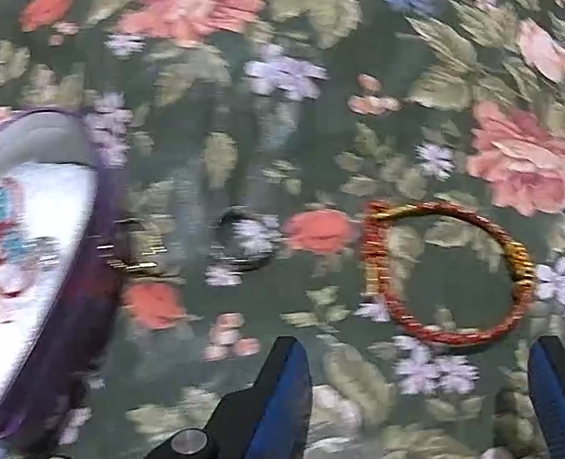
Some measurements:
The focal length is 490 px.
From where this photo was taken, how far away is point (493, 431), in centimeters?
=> 12.7 cm
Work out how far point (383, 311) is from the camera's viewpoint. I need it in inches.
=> 5.8 in
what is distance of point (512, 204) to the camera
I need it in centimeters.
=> 17.1 cm
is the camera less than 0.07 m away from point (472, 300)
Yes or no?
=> no
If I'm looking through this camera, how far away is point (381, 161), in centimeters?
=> 17.9 cm
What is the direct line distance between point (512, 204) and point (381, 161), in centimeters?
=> 5.3 cm
